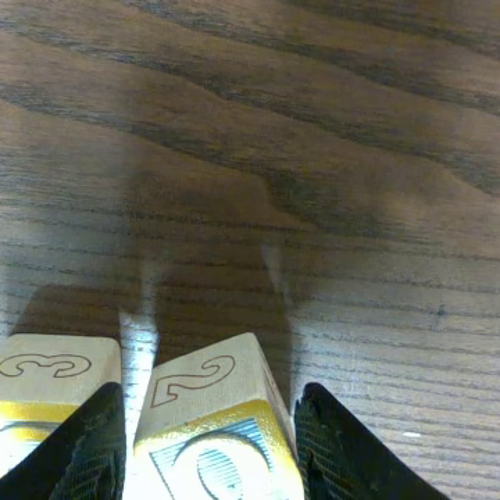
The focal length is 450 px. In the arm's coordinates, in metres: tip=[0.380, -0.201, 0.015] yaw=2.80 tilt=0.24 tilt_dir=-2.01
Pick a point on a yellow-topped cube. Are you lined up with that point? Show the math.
Yellow-topped cube: pixel (211, 417)
Going straight down, the gripper lands at: (202, 410)
Gap right in the picture ≈ 0.002 m
Gap up in the picture ≈ 0.004 m
Picture right, in the arm's axes = (cos(yaw), sin(yaw)) = (cos(2.80), sin(2.80)) = (-0.942, 0.335)
Picture up, in the arm's axes = (-sin(yaw), cos(yaw)) = (-0.335, -0.942)
Move = gap right × picture right + gap up × picture up = 0.002 × (-0.942, 0.335) + 0.004 × (-0.335, -0.942) = (-0.003, -0.003) m
Target = tip + move = (0.380, -0.201) + (-0.003, -0.003) = (0.377, -0.204) m
Distance to move = √((-0.003)² + (-0.003)²) = 0.004 m
Lined up (within 0.02 m)? 0.004 < 0.02, so yes
